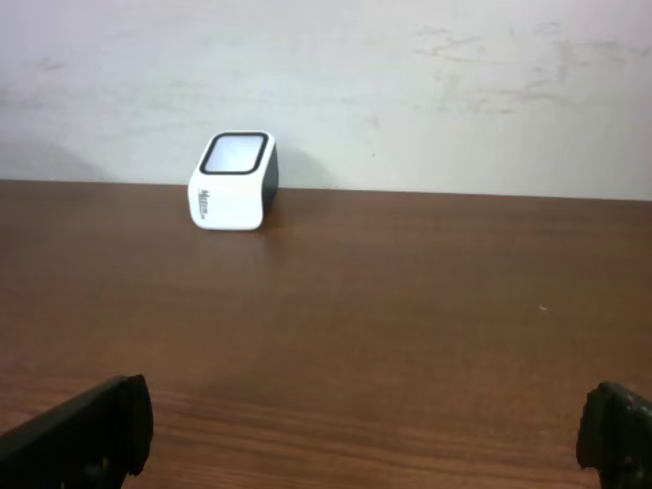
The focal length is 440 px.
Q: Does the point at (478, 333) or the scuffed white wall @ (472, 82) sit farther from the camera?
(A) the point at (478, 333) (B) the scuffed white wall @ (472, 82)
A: (B)
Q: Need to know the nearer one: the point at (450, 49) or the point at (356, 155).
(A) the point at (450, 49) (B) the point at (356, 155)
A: (A)
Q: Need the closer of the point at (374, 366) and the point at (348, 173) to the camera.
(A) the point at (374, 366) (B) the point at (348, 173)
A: (A)
